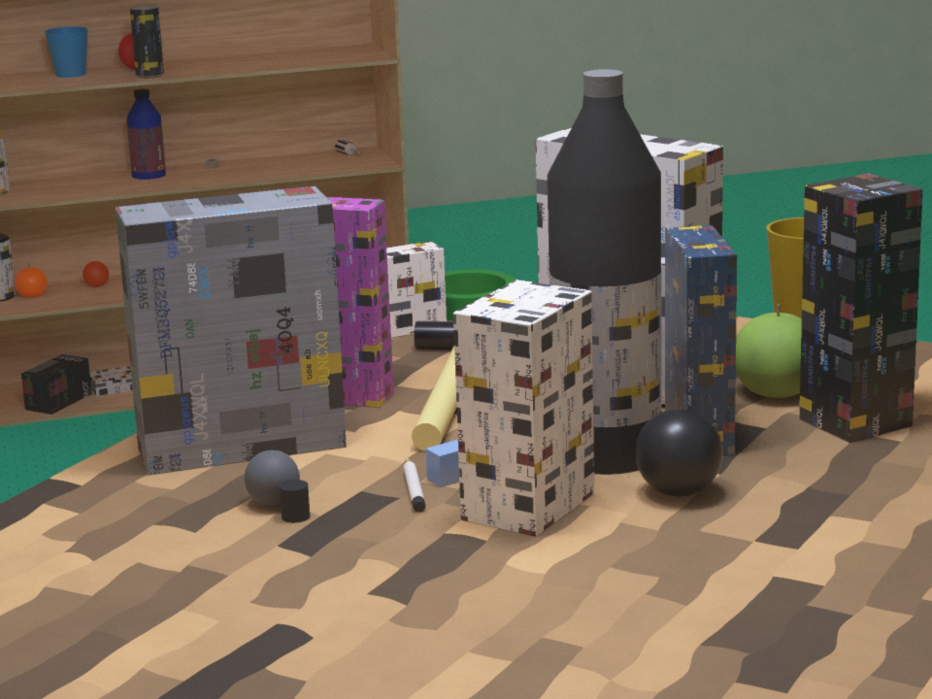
How far back from the lens is the pen at (414, 486)? The depth is 1.49 m.
Tell which is farther away: the box at (701, 326) or pixel (595, 641). The box at (701, 326).
Is it the case that pixel (403, 616) is closer to the camera than pixel (743, 253)? Answer yes or no. yes
Between pixel (403, 616) and the pen at (414, 486), how far is it? Estimated: 0.20 m.
Pixel (318, 429) is how far from the camera? It's 1.59 m away.
Depth to pixel (116, 316), please. 3.93 m.
